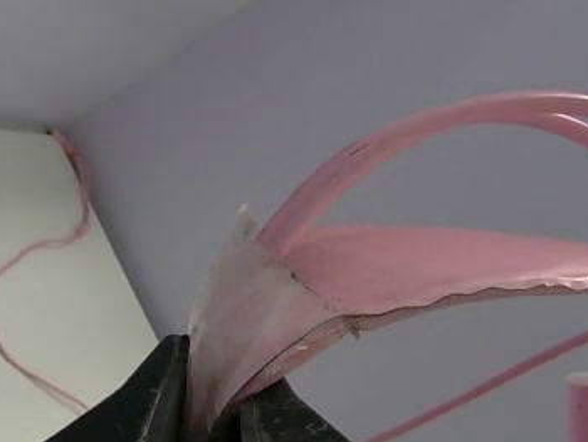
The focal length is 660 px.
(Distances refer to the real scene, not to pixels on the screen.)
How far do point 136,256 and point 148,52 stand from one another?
29.6cm

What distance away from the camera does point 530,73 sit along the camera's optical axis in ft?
2.703

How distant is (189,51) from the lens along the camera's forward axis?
956 mm

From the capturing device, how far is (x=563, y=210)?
823mm

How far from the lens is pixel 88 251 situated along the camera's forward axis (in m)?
0.904

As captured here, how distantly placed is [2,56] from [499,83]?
58.6 centimetres

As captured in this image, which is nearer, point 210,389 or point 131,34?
point 210,389

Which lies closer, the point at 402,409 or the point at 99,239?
the point at 402,409

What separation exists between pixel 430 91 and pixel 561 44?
155mm

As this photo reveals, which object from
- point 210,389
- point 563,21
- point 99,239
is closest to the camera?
point 210,389

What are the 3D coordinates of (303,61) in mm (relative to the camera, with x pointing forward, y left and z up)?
(910, -11, 213)

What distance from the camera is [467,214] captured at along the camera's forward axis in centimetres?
85.2

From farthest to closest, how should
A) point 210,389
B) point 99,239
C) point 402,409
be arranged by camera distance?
point 99,239 > point 402,409 > point 210,389

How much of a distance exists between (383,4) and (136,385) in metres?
0.835

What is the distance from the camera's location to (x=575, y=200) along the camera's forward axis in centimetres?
81.9

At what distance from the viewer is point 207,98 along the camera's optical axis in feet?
3.119

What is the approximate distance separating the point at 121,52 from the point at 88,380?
0.429m

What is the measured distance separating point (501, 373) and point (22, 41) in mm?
698

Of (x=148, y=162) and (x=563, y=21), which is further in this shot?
(x=148, y=162)

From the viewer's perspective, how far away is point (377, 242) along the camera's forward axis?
146 millimetres

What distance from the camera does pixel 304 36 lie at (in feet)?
2.978

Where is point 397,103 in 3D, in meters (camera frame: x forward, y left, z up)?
(0.875, -0.131, 0.150)

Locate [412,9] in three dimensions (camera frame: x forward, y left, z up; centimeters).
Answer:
(86.2, -14.6, 26.4)
